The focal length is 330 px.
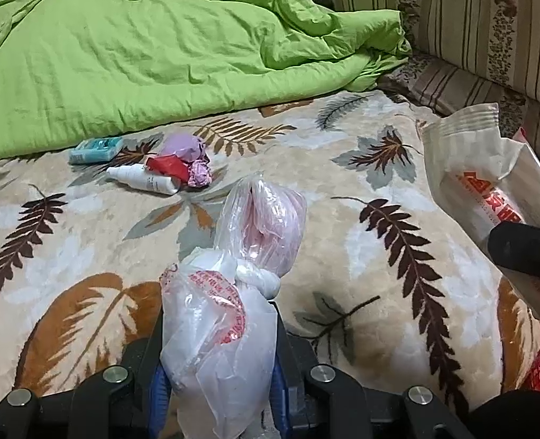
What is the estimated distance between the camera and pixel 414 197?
1.117 ft

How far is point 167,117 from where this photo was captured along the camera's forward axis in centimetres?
51.1

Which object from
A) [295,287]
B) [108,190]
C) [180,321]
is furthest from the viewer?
[108,190]

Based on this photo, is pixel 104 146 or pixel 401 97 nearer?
pixel 104 146

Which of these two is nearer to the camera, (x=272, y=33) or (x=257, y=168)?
(x=257, y=168)

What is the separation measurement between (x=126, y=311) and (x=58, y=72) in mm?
488

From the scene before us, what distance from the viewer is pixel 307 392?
7.5 centimetres

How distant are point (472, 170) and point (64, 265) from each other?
0.311 meters

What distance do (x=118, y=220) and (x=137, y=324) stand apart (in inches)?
5.60

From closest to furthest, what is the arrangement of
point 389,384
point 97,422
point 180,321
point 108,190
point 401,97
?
1. point 97,422
2. point 180,321
3. point 389,384
4. point 108,190
5. point 401,97

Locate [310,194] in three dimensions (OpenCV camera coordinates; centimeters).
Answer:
(4.3, -2.6, 34.8)

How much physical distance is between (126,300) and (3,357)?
0.112 m

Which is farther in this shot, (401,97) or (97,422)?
(401,97)

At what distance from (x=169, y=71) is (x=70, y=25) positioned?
0.245 metres

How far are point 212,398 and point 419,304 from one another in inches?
7.97

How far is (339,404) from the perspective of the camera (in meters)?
0.066

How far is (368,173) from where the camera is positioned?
390 millimetres

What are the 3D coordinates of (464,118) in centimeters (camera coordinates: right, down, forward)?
(9.0, -4.5, 12.4)

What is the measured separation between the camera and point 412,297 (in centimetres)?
23.1

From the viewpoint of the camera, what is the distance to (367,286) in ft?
0.789

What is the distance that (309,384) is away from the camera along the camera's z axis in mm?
75

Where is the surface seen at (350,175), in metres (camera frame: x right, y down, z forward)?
(0.098, -0.052, 0.383)

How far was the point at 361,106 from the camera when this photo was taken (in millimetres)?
595
